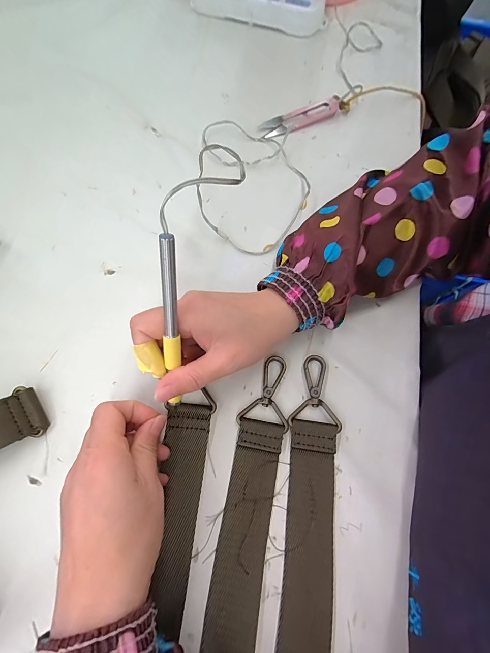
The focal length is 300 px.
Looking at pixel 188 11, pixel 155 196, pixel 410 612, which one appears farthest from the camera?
pixel 188 11

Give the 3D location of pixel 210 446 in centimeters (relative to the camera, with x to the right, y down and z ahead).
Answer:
(-2.8, 9.7, 24.3)

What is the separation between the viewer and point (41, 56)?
0.397 meters

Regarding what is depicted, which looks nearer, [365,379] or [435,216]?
[435,216]

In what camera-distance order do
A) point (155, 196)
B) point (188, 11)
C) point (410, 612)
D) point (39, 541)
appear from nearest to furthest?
point (410, 612), point (39, 541), point (155, 196), point (188, 11)

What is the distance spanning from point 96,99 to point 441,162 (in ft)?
1.309

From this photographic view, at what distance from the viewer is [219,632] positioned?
0.663ft

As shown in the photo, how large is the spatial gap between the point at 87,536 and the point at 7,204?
32.8cm

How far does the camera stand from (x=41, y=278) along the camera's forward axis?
29.3 centimetres

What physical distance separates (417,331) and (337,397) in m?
0.103

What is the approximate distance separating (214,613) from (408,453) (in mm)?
183

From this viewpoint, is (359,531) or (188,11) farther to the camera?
(188,11)

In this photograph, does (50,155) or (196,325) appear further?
(50,155)

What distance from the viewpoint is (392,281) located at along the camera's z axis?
26.3 centimetres

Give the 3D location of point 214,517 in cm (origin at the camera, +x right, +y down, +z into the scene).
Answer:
(-2.3, 14.5, 22.8)

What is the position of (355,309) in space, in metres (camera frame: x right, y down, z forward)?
(0.105, -0.016, 0.287)

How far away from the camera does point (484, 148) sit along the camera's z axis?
22.9 cm

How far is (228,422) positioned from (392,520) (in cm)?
14.2

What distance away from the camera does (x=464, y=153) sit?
23.2 cm

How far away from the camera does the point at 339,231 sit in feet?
0.762

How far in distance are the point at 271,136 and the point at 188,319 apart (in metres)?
0.284

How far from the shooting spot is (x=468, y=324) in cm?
23.9

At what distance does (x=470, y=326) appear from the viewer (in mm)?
237
